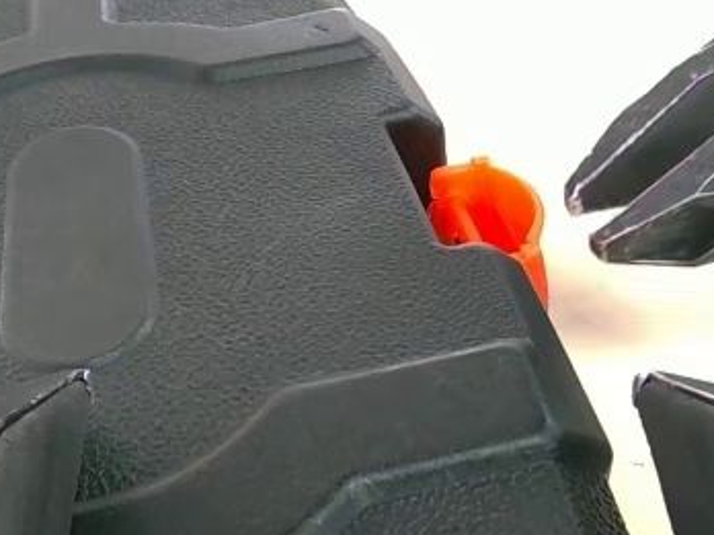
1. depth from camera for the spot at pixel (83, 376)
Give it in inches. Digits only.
4
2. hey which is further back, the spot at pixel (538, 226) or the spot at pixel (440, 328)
spot at pixel (538, 226)
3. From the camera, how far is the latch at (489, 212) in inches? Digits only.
6
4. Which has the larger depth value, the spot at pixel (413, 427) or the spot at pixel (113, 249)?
spot at pixel (113, 249)
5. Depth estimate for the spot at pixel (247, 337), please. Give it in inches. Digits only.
4
